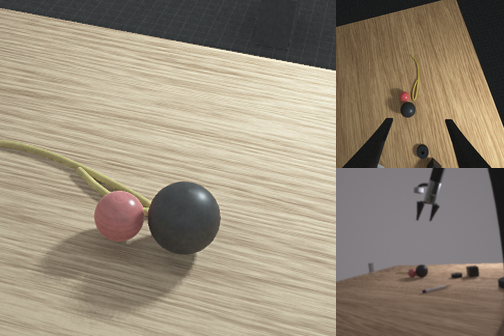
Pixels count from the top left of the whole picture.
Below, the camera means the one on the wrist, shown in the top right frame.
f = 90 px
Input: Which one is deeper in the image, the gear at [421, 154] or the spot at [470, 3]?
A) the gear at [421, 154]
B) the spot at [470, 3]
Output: B
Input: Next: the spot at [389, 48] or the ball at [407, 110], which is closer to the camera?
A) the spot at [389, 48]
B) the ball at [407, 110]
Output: B
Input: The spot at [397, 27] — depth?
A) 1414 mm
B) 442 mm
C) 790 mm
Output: B
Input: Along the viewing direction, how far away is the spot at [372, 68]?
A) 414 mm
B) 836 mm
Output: A
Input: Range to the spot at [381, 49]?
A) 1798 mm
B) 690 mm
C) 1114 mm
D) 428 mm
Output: D
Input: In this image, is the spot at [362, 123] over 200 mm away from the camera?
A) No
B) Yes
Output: B
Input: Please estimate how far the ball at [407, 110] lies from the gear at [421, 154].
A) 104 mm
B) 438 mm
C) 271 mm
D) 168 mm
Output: D
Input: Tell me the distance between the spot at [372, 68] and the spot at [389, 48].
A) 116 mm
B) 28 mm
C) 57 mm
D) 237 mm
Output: A
